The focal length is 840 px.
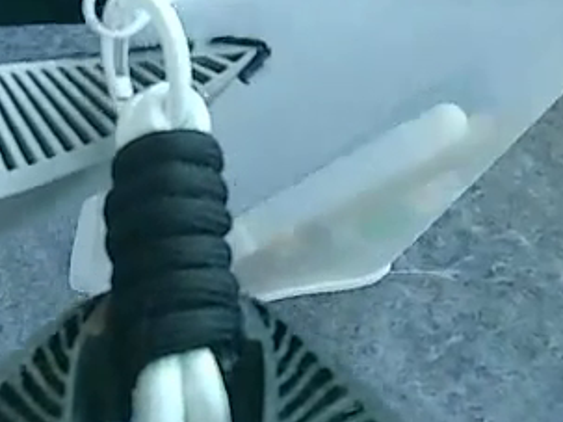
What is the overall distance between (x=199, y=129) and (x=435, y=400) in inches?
8.82

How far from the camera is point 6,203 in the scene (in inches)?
4.63

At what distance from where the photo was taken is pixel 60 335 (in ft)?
0.360

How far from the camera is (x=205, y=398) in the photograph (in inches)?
4.11

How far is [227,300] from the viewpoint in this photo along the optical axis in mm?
111

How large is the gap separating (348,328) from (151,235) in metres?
0.225

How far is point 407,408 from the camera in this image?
0.316m

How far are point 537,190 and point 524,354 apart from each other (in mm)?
71

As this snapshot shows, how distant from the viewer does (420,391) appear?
1.045 ft

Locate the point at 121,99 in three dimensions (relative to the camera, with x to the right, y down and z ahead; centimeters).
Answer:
(-2.6, -1.8, 13.5)

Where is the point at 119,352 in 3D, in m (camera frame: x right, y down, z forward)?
(-0.021, 0.019, 0.110)

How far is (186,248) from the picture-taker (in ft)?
0.363

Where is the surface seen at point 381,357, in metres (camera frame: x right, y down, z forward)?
(0.038, 0.055, 0.323)

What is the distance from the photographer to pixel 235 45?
14.5 centimetres

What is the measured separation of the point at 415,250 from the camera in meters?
0.343
